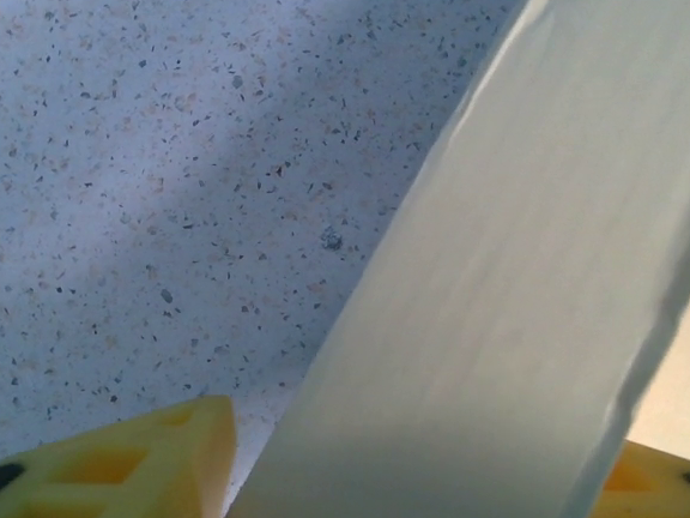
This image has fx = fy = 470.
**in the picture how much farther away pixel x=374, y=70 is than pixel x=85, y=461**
Approximately 107 mm.

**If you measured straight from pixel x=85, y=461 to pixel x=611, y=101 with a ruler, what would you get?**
Approximately 93 mm.

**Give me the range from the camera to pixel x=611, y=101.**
Approximately 66 mm.

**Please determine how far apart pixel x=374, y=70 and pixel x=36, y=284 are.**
Approximately 151 mm.

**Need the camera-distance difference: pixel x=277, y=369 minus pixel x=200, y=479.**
Approximately 92 mm.

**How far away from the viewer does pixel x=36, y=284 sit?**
Approximately 174 mm.

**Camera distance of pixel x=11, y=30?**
Approximately 184 mm.

